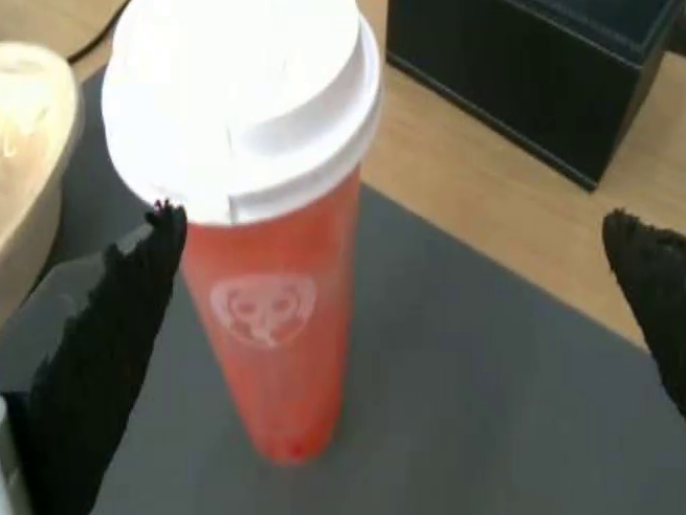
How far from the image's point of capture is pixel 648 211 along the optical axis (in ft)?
1.223

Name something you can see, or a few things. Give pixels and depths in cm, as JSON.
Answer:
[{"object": "black tissue box", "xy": [538, 4], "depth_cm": 34.2}]

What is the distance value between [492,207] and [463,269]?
5.4cm

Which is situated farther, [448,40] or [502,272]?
[448,40]

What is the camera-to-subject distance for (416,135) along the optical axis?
409 mm

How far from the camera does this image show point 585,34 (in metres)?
0.329

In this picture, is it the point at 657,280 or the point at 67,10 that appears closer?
the point at 657,280

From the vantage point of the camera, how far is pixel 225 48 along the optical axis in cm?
14.2

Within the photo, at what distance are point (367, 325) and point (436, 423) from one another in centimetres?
6.3

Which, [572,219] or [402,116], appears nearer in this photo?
[572,219]

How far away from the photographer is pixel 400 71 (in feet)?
1.472

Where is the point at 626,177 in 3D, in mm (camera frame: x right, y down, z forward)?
(223, -47, 389)

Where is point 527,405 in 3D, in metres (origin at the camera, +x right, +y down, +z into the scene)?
(0.108, 0.065, 0.296)

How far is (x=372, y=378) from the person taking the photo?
304mm

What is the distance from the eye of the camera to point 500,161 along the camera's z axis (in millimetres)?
397

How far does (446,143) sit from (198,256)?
285mm

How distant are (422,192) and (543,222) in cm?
8.9

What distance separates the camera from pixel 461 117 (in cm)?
42.1
